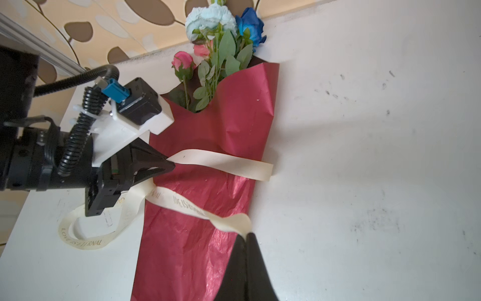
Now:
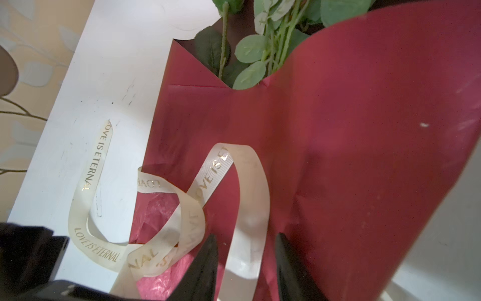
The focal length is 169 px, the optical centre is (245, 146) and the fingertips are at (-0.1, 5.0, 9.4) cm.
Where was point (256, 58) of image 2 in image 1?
[203, 96]
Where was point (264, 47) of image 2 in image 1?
[206, 91]
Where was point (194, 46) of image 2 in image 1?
[170, 97]
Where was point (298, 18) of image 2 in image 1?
[218, 77]
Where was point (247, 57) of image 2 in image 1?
[199, 96]
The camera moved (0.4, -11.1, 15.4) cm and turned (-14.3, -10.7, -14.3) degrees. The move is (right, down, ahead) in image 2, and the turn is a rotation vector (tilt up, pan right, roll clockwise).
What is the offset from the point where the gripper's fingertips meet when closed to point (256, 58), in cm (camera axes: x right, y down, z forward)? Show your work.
In image 1: (203, 96)
Lens distortion: small
With the camera's turn undone = (203, 96) rotated by (14.3, 10.7, 14.3) degrees = (253, 41)
Parallax in y = 41 - 58 = -17 px
Pixels from centre = 41 - 146 = -105 px
Depth = (focal length * move down - pixels from centre * move ahead) / parallax = (169 * (-11.1) - (-105) * 15.4) / (-17) = (-1875.9 - (-1617)) / (-17) = -258.9 / (-17) = 15.2 cm
Right of the camera ~ 0.9 cm
Down from the camera ~ -7.5 cm
Offset = (right, down, depth) - fingertips = (0.9, -7.5, 15.2) - (-0.1, 5.0, 9.4) = (1.0, -12.5, 5.8) cm
Between the fingers? no
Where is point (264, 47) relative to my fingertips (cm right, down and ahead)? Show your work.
In image 1: (206, 91)
Lens distortion: small, but non-square pixels can throw off triangulation
Estimated depth ~ 15.6 cm
Right of the camera ~ 1.7 cm
Down from the camera ~ -8.6 cm
Offset = (right, down, depth) - fingertips = (1.7, -8.6, 15.6) - (-0.1, 5.0, 9.4) = (1.8, -13.6, 6.2) cm
Between the fingers? no
